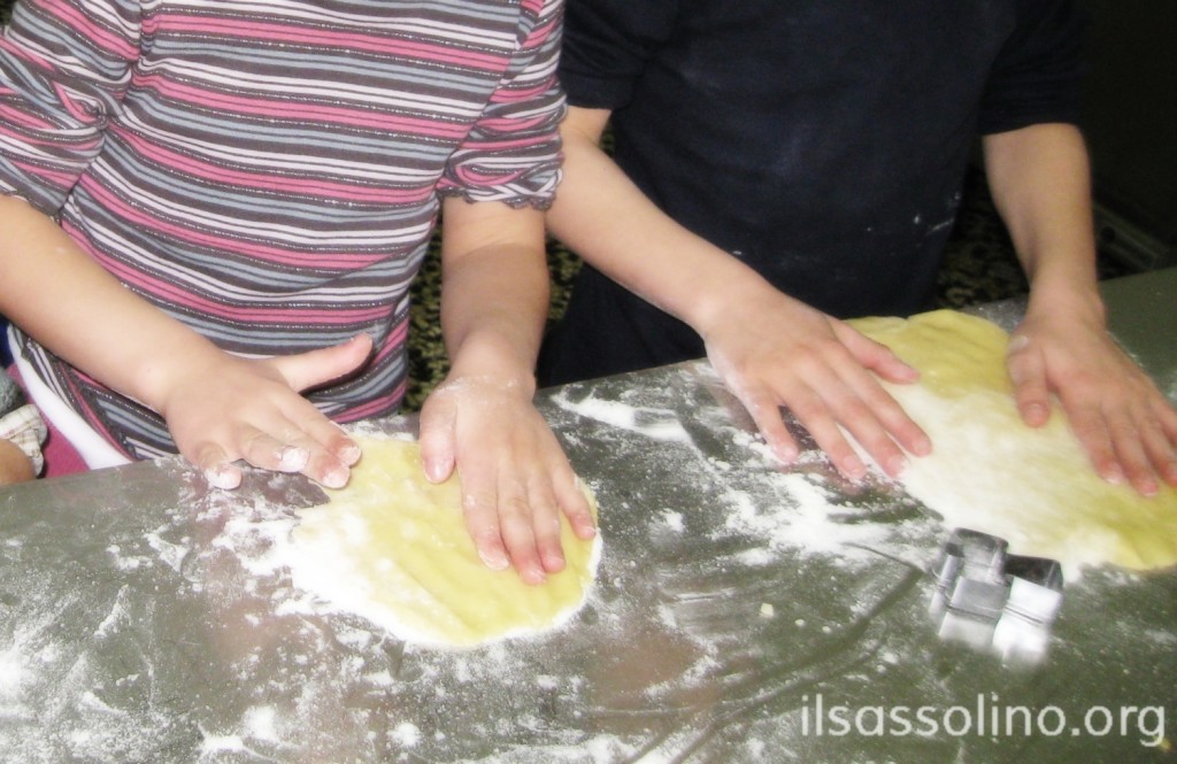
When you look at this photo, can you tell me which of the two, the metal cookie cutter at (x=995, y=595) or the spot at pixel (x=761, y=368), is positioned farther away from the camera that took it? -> The spot at pixel (x=761, y=368).
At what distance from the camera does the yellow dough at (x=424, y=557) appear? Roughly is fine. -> Approx. 86 cm.
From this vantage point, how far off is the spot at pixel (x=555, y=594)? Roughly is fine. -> Approx. 84 cm.
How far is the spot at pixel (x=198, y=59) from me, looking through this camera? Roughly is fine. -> Approx. 94 cm.
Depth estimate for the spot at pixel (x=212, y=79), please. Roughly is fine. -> Approx. 94 cm.
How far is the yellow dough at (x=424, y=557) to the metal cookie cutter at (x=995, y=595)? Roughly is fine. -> Approx. 29 cm.
